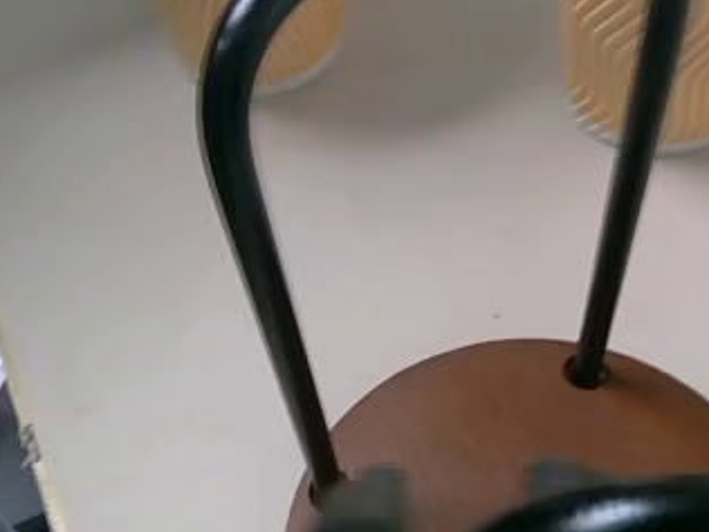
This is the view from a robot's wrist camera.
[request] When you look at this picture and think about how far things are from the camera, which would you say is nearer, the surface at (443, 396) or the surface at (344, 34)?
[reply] The surface at (443, 396).
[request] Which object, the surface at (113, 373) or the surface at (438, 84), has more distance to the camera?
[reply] The surface at (438, 84).
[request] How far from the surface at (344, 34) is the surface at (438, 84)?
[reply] Around 38 mm.
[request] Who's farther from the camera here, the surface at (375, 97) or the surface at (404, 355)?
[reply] The surface at (375, 97).
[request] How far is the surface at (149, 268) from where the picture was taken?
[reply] Around 239 mm.
